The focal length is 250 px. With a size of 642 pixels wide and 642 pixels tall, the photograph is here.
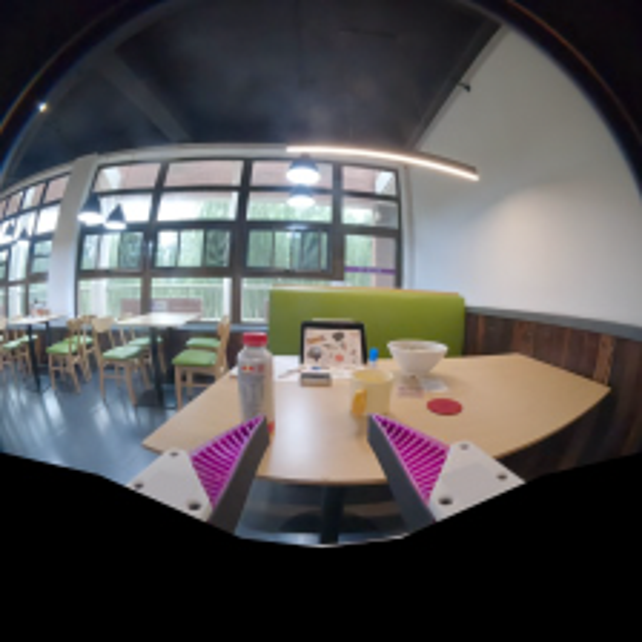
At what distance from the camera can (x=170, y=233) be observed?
2.499m

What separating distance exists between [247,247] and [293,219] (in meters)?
0.632

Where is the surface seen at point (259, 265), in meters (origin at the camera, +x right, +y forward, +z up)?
(-0.725, 2.767, 0.625)

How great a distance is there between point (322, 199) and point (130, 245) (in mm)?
2541

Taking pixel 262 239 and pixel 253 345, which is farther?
pixel 262 239

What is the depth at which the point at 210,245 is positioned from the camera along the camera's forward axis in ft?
8.626

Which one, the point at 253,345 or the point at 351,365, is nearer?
the point at 253,345

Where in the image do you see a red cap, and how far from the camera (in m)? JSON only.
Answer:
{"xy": [256, 339], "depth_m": 0.400}

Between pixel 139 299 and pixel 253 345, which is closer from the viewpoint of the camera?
pixel 253 345

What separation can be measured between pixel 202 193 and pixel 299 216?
1266 millimetres

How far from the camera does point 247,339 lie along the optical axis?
400 mm

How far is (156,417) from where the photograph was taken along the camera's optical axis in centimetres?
169.4

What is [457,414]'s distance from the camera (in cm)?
45.8

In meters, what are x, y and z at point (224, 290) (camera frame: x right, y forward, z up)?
(-1.125, 2.727, 0.331)

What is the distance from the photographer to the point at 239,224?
2.658 m

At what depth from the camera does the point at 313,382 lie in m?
0.682

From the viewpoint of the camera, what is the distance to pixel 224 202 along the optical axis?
2.585 metres

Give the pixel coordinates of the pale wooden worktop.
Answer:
(517,396)

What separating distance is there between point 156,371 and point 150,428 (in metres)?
0.782
